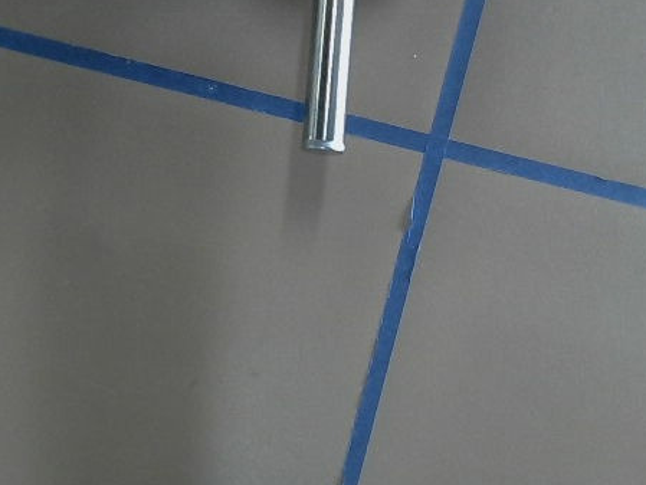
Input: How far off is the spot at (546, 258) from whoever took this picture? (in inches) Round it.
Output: 14 inches.
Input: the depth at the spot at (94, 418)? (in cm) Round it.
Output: 35 centimetres.
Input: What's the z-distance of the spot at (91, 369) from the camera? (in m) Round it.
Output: 0.35 metres.
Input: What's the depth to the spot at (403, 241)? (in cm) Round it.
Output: 35 centimetres.
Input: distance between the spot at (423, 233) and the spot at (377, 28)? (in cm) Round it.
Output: 11 centimetres.
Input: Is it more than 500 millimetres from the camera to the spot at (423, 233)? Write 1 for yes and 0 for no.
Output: 0
